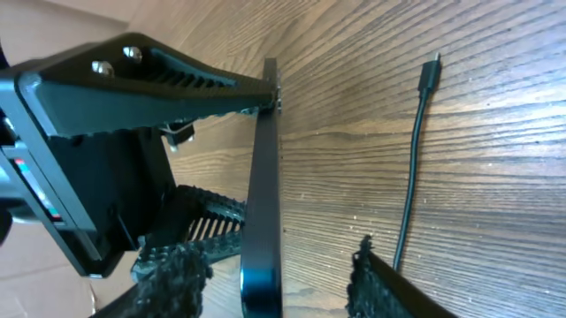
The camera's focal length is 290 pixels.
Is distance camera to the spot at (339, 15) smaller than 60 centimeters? yes
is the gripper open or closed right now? closed on a thin dark object
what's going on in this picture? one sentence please a black robot gripper is holding a thin, dark, flat object seen edge-on, with a black cable lying nearby on a wooden surface.
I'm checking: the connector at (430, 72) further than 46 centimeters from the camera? no
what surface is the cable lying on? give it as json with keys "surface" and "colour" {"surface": "wood", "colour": "brown"}
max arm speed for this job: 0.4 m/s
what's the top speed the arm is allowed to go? 0.4 m/s
